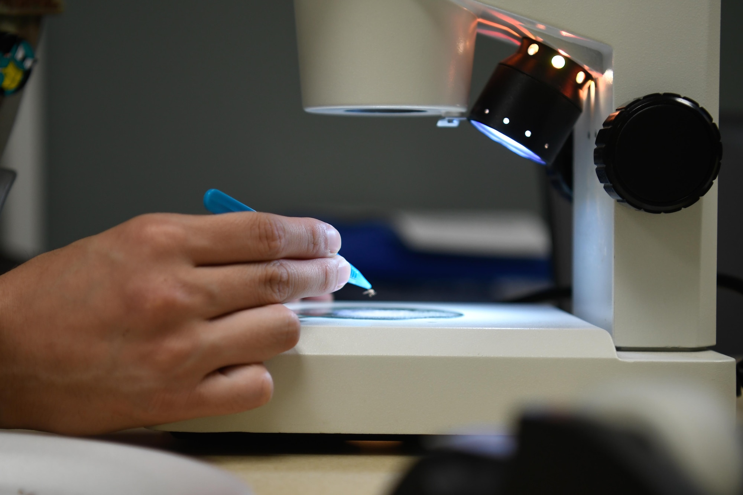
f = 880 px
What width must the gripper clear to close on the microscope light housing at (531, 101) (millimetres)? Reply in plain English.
The microscope light housing at (531, 101) measures 40 mm across.
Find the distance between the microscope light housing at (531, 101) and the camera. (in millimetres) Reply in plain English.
The depth of the microscope light housing at (531, 101) is 364 mm.
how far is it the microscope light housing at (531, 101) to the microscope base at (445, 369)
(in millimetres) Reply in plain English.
The vector from the microscope light housing at (531, 101) to the microscope base at (445, 369) has a length of 118 mm.
